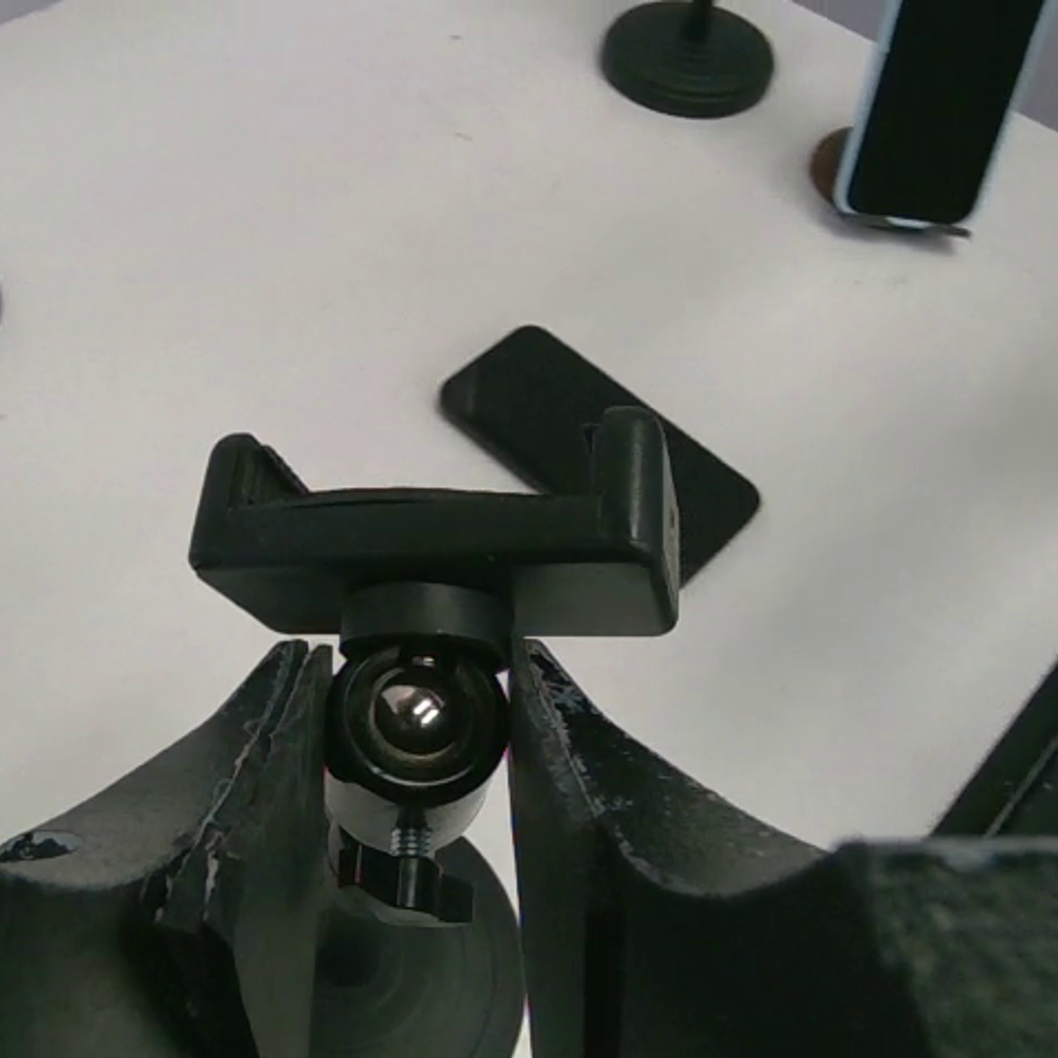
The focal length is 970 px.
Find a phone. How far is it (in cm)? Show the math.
Location: (957, 45)
Opposite edges: (869, 82), (1003, 123)
Apparent size = √((1003 - 869)² + (123 - 82)²) = 140 px
Physical size ≈ 7.3 cm
Depth = focal length · physical size / apparent size = 970 · 7.3 / 140 = 50.6 cm
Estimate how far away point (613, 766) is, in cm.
9.2
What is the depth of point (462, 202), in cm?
54.3
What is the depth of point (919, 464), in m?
0.449
